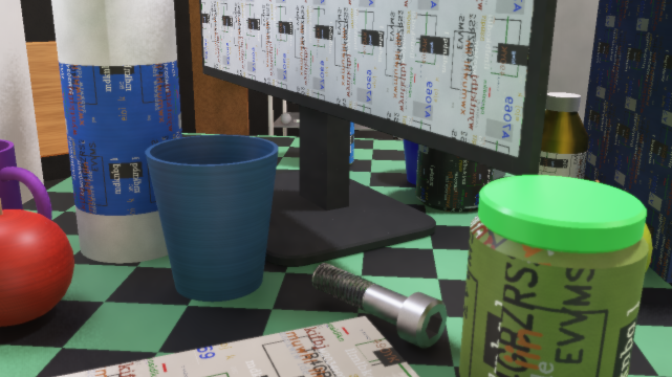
**Question:** how far between the cup @ x=215, y=211 and the bolt @ x=386, y=304
[A] 3.4 cm [B] 6.5 cm [C] 24.2 cm [D] 12.6 cm
**Answer:** [D]

**Question:** Can you tell if the jar @ x=553, y=301 is more than 50 cm away from the camera?
[A] Yes [B] No
**Answer:** [B]

**Question:** Distance of point x=427, y=228 from the lens?
[A] 55.3 cm [B] 25.9 cm
**Answer:** [A]

